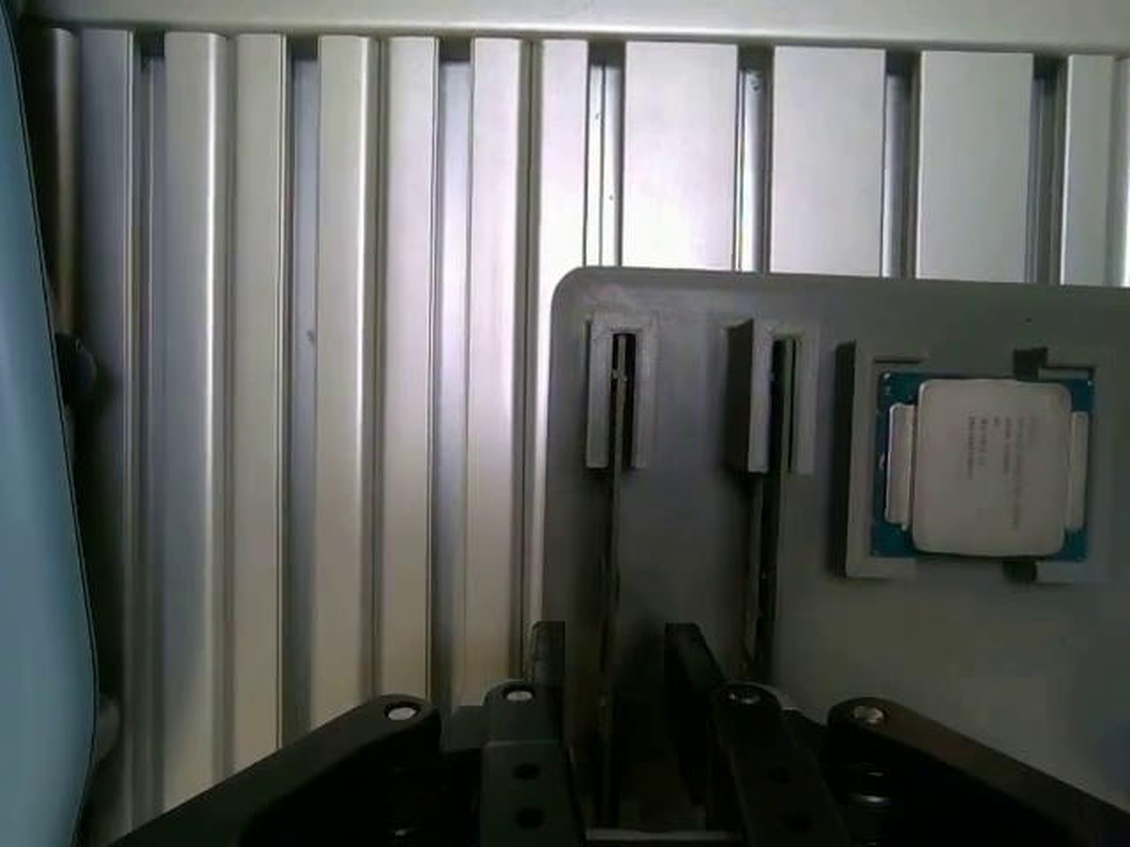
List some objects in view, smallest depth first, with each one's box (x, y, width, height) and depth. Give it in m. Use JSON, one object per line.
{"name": "computer processor chip", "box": [911, 379, 161, 179], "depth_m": 0.164}
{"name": "gray plastic tray", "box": [544, 268, 586, 540], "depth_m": 0.179}

